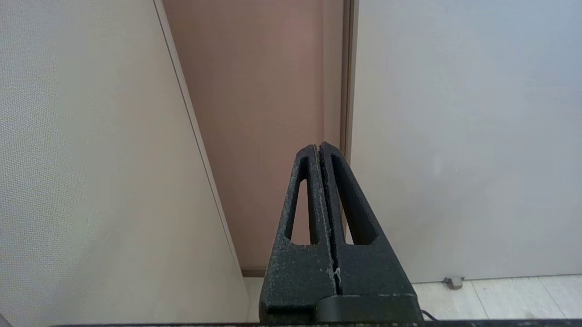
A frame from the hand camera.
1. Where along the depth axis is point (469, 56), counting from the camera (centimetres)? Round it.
Point (469, 56) sits about 48 centimetres away.
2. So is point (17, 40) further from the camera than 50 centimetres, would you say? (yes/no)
no
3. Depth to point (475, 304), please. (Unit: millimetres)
Somewhere near 783 millimetres.
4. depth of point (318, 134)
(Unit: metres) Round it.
The depth is 0.64 metres.
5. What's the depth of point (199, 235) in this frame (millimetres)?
Roughly 485 millimetres.
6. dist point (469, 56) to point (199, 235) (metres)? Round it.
About 0.53 metres.
